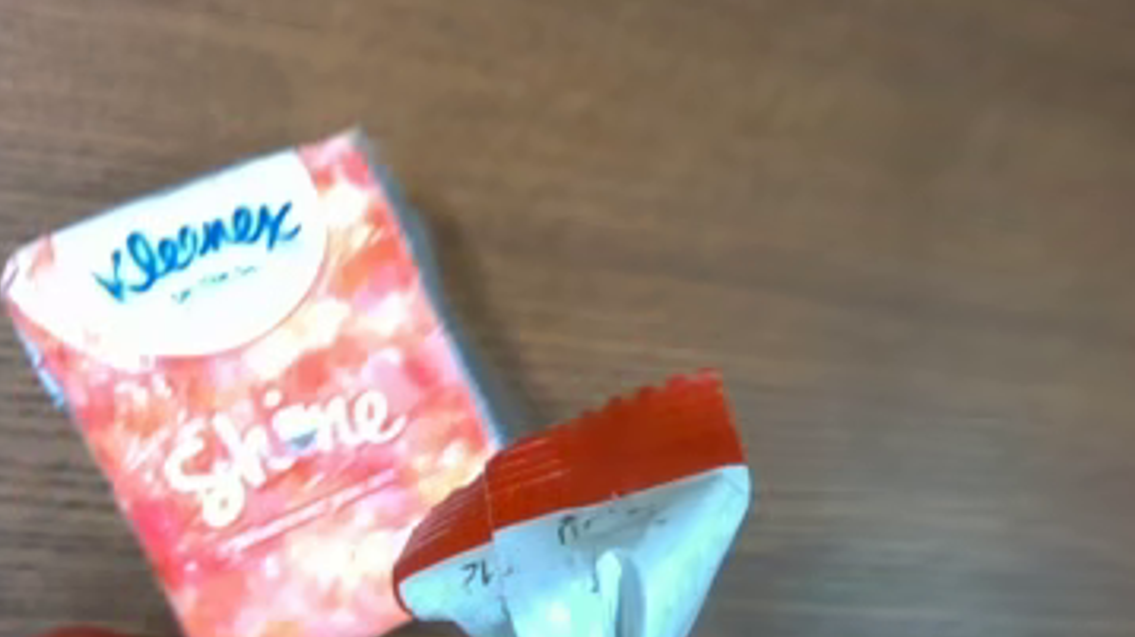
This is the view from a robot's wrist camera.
* **the red packet at (229,315) width estimate:** 5.3 centimeters
